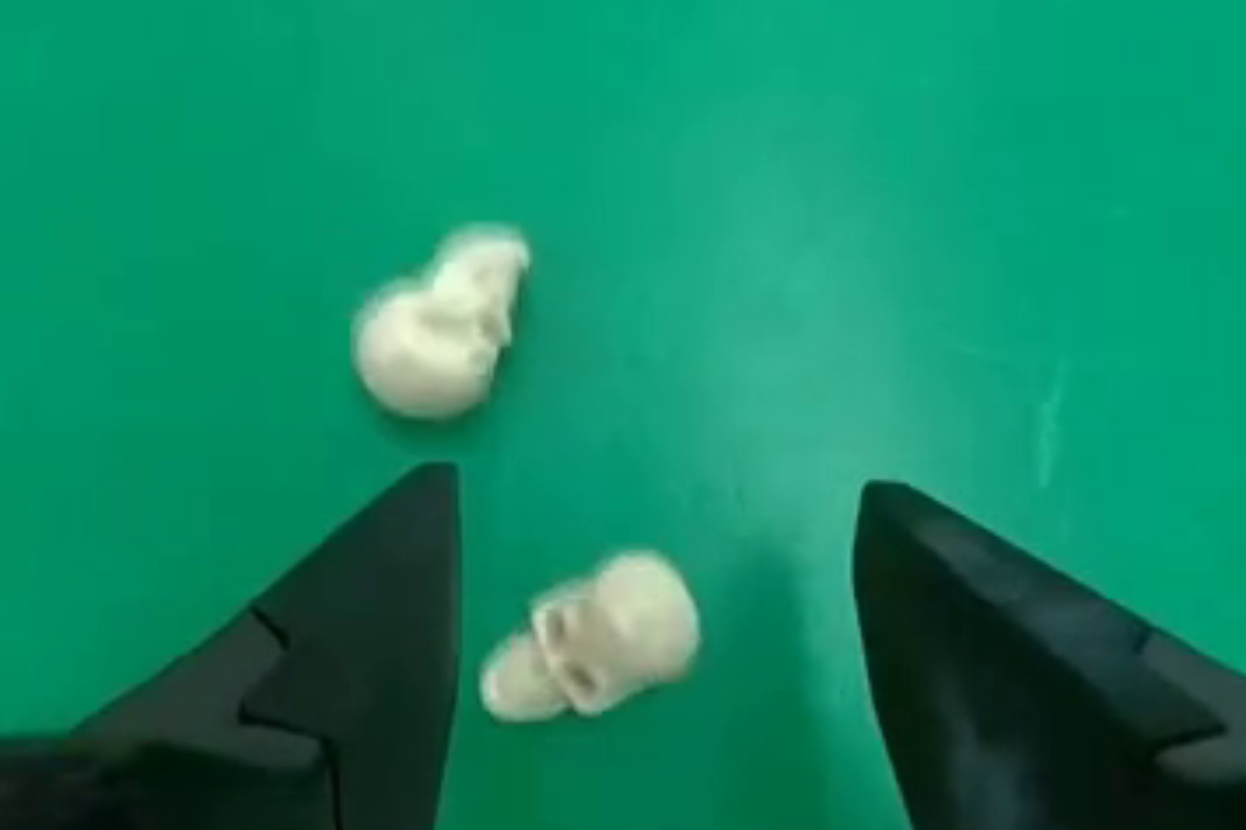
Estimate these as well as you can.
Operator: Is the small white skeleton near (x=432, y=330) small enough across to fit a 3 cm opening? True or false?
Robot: True
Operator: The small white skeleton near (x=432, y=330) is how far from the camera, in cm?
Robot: 13.6 cm or so.
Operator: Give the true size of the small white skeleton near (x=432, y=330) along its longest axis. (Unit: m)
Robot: 0.025 m, roughly.
